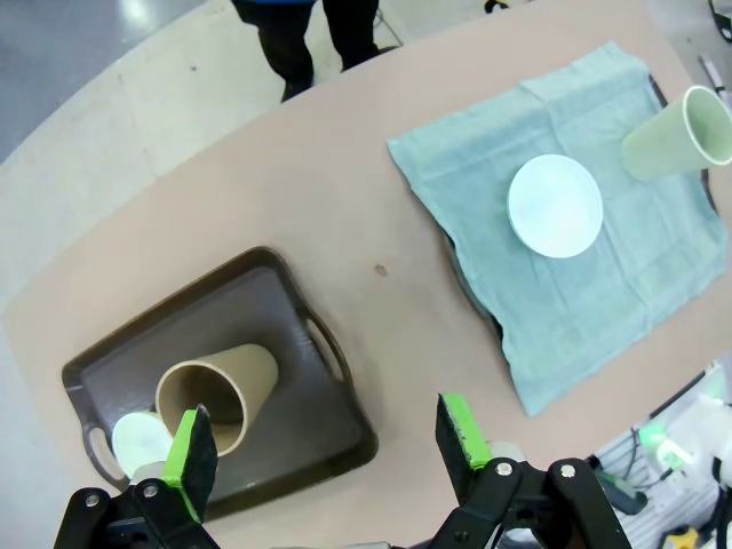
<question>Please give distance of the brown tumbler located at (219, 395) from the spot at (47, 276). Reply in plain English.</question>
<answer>The distance separating the brown tumbler located at (219, 395) and the spot at (47, 276) is roughly 35.7 cm.</answer>
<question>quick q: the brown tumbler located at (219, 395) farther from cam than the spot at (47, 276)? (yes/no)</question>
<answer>no</answer>
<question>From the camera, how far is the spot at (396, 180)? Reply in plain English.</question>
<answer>In camera coordinates, the spot at (396, 180) has a depth of 47.8 cm.</answer>
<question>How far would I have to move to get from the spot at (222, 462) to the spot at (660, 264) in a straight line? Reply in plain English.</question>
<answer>The vector from the spot at (222, 462) to the spot at (660, 264) has a length of 63.8 cm.</answer>
